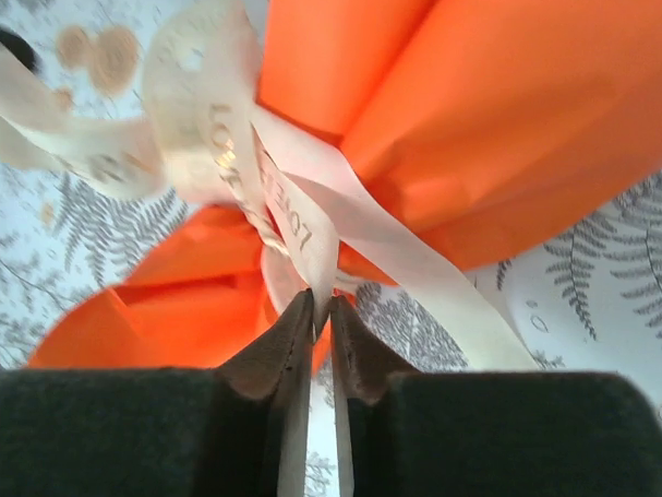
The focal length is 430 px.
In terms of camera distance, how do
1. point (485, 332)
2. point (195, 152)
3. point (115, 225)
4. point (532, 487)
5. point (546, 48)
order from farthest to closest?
point (115, 225)
point (485, 332)
point (195, 152)
point (546, 48)
point (532, 487)

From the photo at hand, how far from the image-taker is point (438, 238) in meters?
0.18

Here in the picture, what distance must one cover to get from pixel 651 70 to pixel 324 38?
0.10 metres

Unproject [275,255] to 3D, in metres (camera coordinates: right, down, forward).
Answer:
(-0.023, 0.003, 0.175)

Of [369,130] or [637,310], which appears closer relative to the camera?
[369,130]

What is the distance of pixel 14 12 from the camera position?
31.9cm

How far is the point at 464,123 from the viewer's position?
0.14 meters

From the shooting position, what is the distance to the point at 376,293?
0.721 ft

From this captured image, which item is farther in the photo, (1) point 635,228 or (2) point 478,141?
(1) point 635,228

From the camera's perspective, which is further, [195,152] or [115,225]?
[115,225]

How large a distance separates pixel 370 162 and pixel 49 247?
276 millimetres

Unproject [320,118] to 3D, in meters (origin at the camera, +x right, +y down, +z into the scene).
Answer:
(-0.004, -0.047, 0.155)

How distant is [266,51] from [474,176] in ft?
0.28

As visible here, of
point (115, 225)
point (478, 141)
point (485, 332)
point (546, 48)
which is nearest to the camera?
point (546, 48)

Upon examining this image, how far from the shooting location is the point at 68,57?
0.30 metres

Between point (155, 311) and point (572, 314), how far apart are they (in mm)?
184

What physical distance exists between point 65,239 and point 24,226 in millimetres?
47

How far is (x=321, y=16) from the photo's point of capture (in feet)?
0.46

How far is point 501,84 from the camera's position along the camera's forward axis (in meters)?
0.13

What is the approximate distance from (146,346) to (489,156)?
0.17 metres

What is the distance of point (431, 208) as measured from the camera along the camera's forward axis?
0.16 metres

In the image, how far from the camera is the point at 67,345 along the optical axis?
0.560 feet

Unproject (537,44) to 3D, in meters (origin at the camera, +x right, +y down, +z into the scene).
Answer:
(0.058, -0.057, 0.119)
